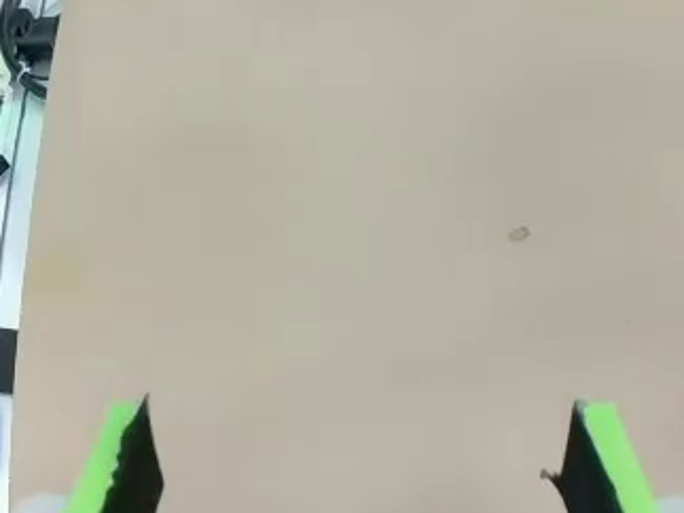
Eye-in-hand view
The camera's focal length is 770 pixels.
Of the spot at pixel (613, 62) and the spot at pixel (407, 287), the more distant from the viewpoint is the spot at pixel (613, 62).
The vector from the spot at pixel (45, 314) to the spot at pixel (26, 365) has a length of 1.5 inches.
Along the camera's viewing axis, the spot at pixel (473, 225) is 20.7 inches out.
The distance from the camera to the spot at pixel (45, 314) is 19.7 inches.
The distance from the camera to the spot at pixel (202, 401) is 18.6 inches.
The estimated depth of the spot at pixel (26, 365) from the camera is 19.1 inches.
